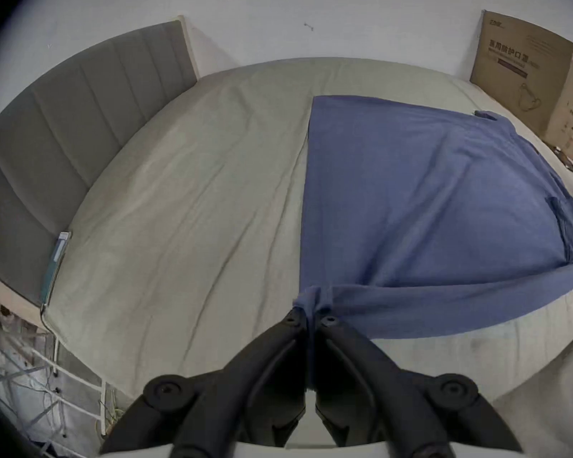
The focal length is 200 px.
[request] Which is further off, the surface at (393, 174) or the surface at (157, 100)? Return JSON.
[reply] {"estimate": "surface at (157, 100)"}
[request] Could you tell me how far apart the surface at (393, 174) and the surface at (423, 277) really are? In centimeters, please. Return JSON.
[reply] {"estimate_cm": 13.7}
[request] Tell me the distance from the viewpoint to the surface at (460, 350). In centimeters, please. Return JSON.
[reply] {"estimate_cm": 11.0}
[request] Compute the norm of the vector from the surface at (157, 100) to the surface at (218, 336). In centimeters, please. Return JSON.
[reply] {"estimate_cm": 82.6}
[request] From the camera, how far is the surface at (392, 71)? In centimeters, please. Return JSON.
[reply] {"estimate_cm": 54.8}
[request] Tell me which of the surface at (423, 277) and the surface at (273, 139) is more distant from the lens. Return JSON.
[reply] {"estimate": "surface at (273, 139)"}
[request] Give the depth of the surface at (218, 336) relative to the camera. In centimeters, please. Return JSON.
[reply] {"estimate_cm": 15.8}
